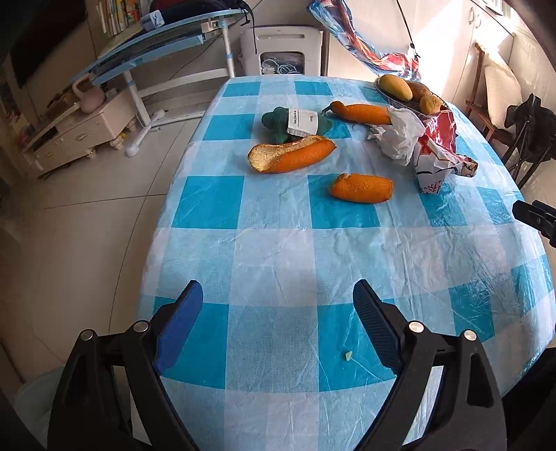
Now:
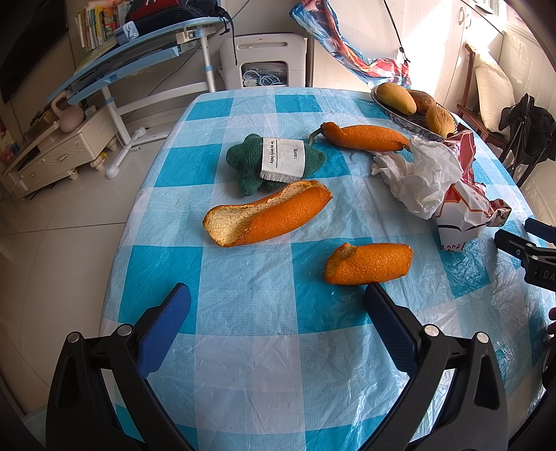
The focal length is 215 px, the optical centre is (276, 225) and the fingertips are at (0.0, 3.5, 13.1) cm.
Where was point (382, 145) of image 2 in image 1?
[376, 119]
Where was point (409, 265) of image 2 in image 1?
[390, 192]
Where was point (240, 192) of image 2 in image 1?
[272, 142]
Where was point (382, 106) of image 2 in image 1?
[382, 93]
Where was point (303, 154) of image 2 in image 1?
[317, 120]
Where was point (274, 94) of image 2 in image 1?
[293, 80]
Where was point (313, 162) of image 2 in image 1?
[324, 126]
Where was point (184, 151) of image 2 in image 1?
[224, 118]
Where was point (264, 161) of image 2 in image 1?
[289, 122]
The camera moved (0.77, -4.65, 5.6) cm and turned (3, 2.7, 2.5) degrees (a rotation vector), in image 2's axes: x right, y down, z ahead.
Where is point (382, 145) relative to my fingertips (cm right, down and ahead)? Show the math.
Match in image 1: (376, 119)
Lens distortion: too large to triangulate
Depth: about 16.4 cm
Right of the camera: about 9.3 cm
Down from the camera: about -7.1 cm
From the fingertips = (right, down, depth) - fingertips = (9.3, -7.1, 16.4) - (0.0, 3.5, 13.1) = (9.3, -10.6, 3.3) cm
Between the fingers? no
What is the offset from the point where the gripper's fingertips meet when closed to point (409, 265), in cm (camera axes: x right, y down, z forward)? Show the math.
Match in image 1: (390, 192)
Lens distortion: too large to triangulate
Depth: about 10.6 cm
Right of the camera: about 7.7 cm
Down from the camera: about 2.4 cm
From the fingertips = (right, down, depth) - fingertips = (7.7, 2.4, 10.6) - (0.0, 3.5, 13.1) = (7.7, -1.1, -2.5) cm
Between the fingers? no
